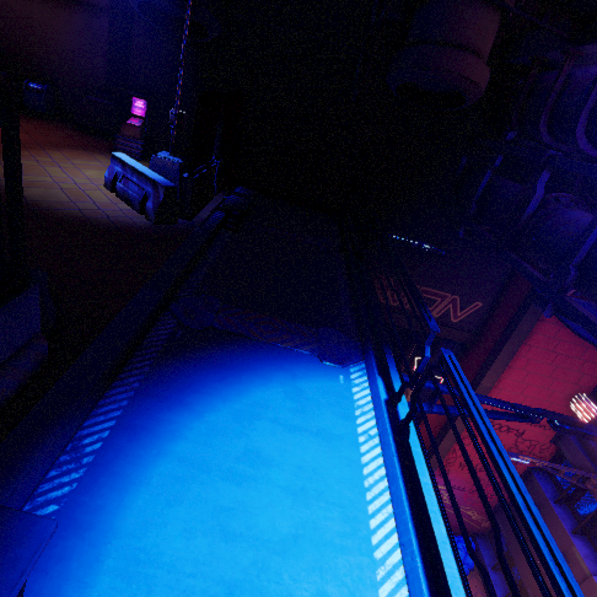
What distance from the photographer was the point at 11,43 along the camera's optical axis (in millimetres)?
14557

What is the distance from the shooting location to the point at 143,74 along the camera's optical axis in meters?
12.7

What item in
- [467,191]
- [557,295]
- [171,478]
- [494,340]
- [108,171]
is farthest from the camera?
[494,340]

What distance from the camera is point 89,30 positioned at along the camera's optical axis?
47.0 ft

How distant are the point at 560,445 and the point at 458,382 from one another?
1541cm

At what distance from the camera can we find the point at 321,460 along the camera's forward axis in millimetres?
4304

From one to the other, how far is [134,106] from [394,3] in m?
8.48

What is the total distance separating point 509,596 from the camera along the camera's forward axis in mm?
16635

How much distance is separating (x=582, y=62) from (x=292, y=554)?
42.0 feet

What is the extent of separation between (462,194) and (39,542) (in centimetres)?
1413

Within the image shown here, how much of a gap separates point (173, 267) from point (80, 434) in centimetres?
374

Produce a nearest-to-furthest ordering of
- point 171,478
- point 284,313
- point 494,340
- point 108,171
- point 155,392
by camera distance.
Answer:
1. point 171,478
2. point 155,392
3. point 284,313
4. point 108,171
5. point 494,340

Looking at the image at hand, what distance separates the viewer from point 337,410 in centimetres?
508

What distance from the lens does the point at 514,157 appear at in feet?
40.8

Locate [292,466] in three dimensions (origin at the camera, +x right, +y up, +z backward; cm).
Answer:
(-7, -177, -412)

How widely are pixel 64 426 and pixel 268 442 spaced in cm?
205

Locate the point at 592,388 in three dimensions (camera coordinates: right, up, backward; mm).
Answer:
(10520, -3267, -14933)

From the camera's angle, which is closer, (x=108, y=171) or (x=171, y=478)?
(x=171, y=478)

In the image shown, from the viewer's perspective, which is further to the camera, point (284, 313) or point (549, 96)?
point (549, 96)

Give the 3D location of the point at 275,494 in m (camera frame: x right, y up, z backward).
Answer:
(-0.23, -1.89, -3.77)

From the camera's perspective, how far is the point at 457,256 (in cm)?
1498

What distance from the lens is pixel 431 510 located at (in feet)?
13.1

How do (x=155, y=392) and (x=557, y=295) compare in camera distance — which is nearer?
(x=155, y=392)
